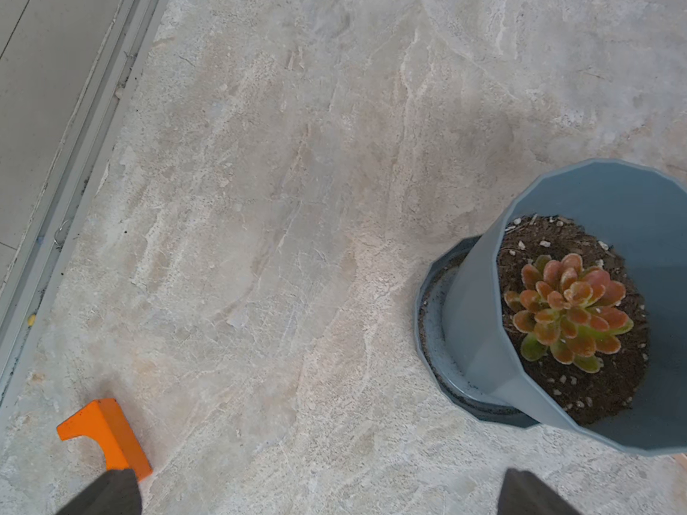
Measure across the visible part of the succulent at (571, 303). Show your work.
True span ≈ 6.0 cm
Edge pixels: (540, 358), (594, 266)
Span in pixels = √((594 - 540)² + (358 - 266)²) = 107 px
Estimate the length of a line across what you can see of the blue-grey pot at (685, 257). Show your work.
True span ≈ 14.3 cm
Edge pixels: (558, 426), (681, 184)
Span in pixels = √((681 - 558)² + (426 - 184)²) = 271 px
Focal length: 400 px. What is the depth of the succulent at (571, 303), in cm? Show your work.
Depth = focal length · true span / span in pixels = 400 · 6.0 / 107 = 22.4 cm
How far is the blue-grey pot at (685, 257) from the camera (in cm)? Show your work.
Depth = focal length · true span / span in pixels = 400 · 14.3 / 271 = 21.1 cm
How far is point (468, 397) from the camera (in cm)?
30.1
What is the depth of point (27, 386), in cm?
29.4
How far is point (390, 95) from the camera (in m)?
0.37
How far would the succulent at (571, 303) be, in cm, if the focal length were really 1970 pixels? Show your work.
Depth = focal length · true span / span in pixels = 1970 · 6.0 / 107 = 110.5 cm
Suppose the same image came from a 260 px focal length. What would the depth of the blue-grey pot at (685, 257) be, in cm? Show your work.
Depth = focal length · true span / span in pixels = 260 · 14.3 / 271 = 13.7 cm
